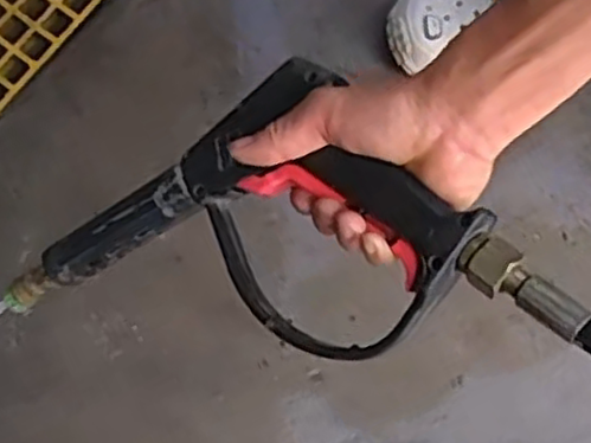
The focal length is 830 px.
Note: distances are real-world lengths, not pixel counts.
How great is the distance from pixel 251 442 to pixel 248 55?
426 millimetres

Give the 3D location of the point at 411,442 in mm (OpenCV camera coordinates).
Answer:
(118, 224, 850)

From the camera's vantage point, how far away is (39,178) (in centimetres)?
91.5

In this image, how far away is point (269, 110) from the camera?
0.50 metres

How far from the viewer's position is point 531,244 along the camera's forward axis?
95.3 cm

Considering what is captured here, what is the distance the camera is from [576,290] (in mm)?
929

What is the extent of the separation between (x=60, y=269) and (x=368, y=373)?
1.308 feet

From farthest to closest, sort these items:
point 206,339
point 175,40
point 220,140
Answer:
point 175,40
point 206,339
point 220,140

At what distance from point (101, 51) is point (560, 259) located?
22.53 inches

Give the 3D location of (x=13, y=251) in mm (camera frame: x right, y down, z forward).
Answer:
(-310, 33, 906)

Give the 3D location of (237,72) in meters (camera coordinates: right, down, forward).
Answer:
(-0.066, -0.168, 0.941)

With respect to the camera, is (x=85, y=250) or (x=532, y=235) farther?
(x=532, y=235)

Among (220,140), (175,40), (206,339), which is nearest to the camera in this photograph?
(220,140)

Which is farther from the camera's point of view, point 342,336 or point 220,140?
point 342,336

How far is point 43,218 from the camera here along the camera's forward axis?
913 mm

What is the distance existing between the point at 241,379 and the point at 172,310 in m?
0.10

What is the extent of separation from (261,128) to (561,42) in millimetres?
168

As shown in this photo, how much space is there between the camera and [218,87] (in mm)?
932

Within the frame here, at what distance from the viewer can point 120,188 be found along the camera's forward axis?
0.92m

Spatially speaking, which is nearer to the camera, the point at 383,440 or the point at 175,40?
the point at 383,440

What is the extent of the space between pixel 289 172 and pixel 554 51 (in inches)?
6.27

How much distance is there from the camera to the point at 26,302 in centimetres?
59.5

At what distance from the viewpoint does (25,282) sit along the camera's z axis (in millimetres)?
592
